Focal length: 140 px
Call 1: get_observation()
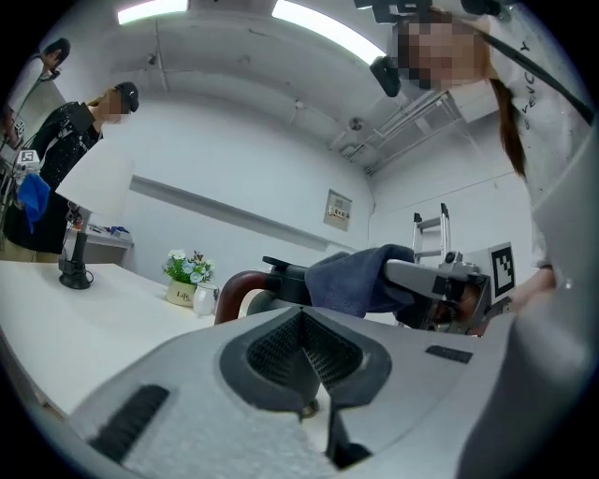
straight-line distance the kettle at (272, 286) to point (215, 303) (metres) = 0.37
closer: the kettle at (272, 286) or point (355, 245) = kettle at (272, 286)
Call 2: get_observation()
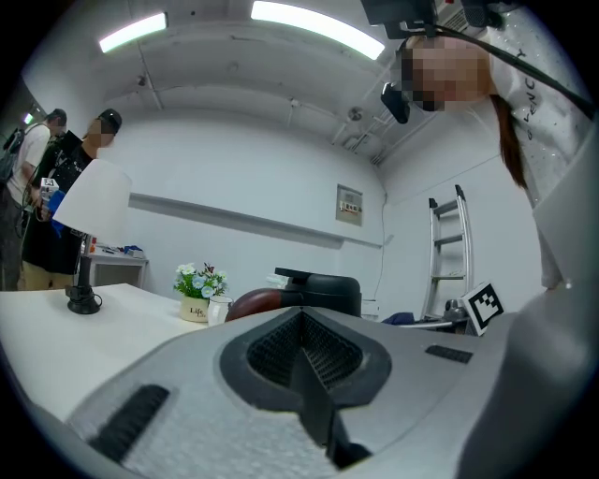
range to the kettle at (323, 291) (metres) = 0.13
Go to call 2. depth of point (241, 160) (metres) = 1.68
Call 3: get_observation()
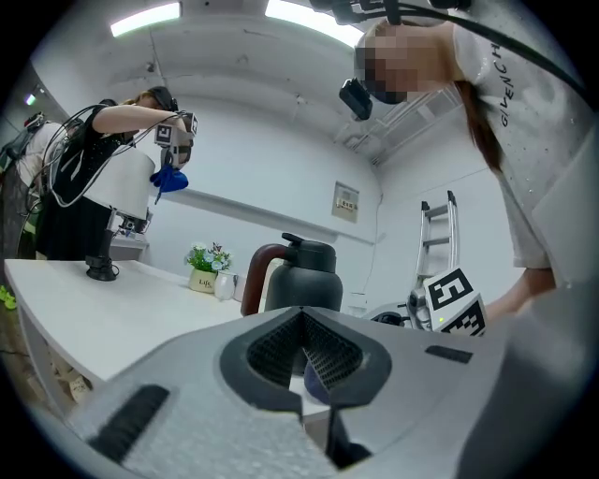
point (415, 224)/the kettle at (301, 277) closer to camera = kettle at (301, 277)
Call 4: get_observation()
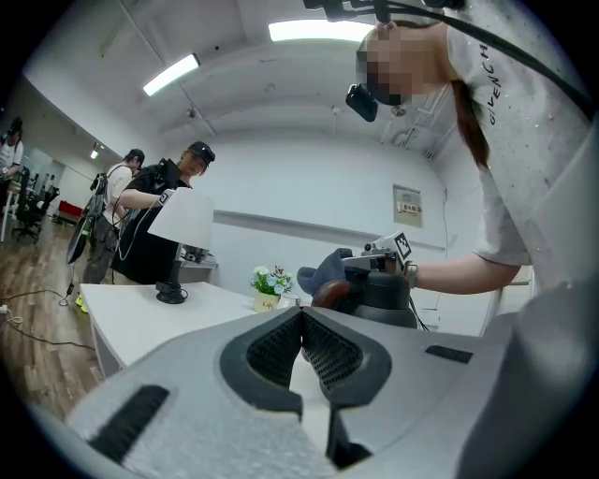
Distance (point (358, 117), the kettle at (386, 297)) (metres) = 2.62
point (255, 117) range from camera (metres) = 2.02
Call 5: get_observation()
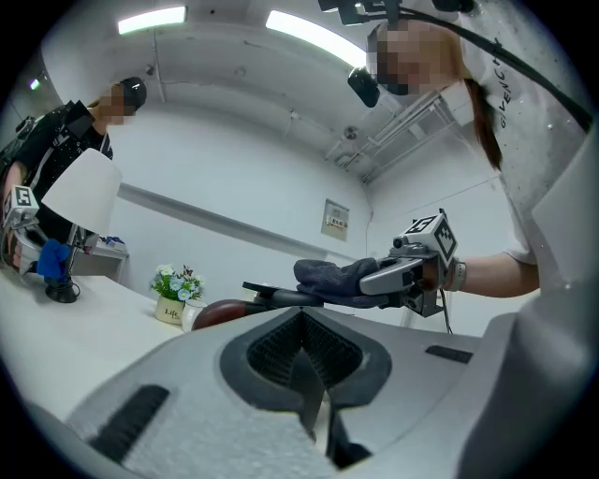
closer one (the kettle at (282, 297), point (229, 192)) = kettle at (282, 297)
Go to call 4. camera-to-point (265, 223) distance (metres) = 1.92
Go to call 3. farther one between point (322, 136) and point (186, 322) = point (322, 136)
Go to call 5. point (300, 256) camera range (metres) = 1.89
